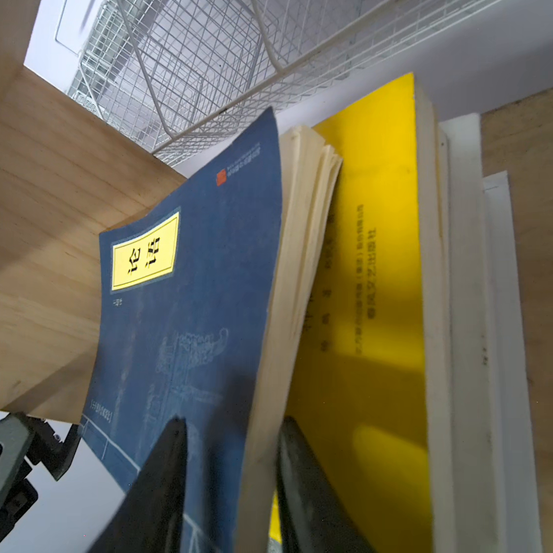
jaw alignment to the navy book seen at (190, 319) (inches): 0.5 left; 0.5 up
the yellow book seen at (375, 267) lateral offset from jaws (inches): 1.6 right
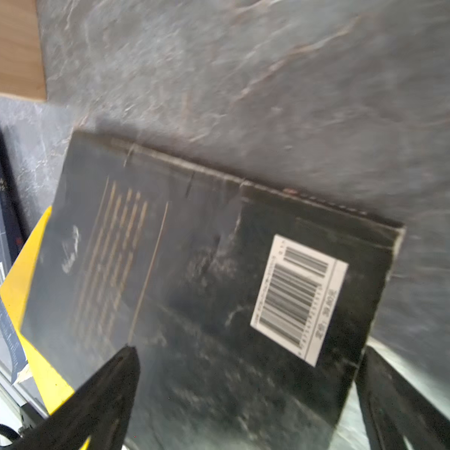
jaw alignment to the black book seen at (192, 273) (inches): 1.0 left; 0.3 up
